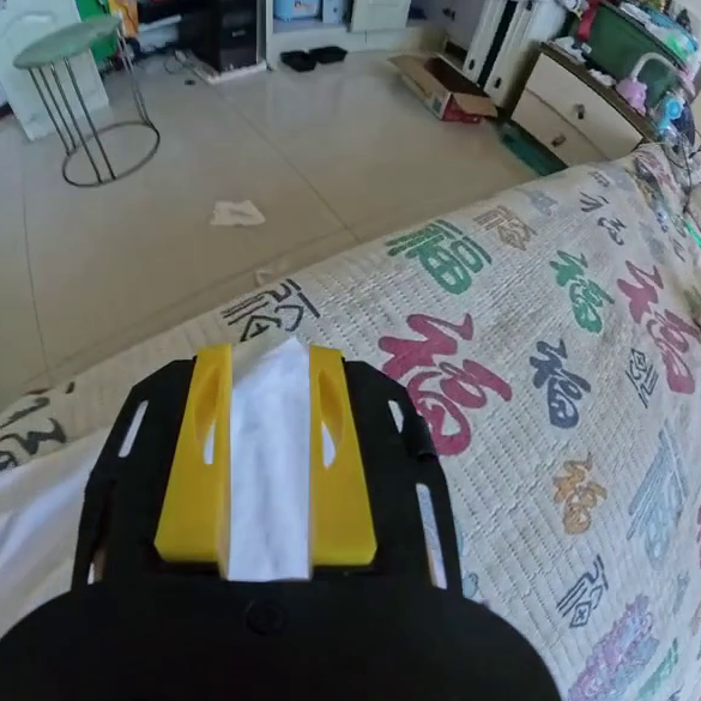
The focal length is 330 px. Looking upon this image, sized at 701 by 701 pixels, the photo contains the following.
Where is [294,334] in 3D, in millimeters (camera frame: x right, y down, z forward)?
(-46, -13, 277)

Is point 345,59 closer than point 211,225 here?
No

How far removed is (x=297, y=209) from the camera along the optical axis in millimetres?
1011

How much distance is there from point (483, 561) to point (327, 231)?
0.94m

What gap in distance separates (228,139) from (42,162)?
84.4 centimetres

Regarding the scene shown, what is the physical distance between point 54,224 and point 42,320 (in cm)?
39.2

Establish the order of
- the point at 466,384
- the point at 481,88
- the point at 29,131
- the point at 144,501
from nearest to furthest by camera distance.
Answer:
1. the point at 144,501
2. the point at 466,384
3. the point at 29,131
4. the point at 481,88

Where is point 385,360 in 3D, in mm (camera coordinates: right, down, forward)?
(30, 8, 287)

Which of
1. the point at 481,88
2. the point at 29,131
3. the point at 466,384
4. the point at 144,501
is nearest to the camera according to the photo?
the point at 144,501

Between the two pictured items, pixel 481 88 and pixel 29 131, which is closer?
pixel 29 131

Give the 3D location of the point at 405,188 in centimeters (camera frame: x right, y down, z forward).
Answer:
(21.8, -57.5, 114.9)

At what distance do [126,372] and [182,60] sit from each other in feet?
6.59

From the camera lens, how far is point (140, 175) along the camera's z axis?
943 mm

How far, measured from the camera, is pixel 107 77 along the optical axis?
1.15m

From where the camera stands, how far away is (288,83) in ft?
4.29

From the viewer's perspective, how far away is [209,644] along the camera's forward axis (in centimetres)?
3.6

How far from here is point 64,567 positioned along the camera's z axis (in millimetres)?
146

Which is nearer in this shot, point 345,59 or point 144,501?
point 144,501

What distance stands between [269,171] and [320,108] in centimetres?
51.1

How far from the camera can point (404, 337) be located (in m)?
0.30

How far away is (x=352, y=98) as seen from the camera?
1338 mm

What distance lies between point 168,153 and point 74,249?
0.51 metres

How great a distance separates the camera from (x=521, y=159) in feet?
4.64
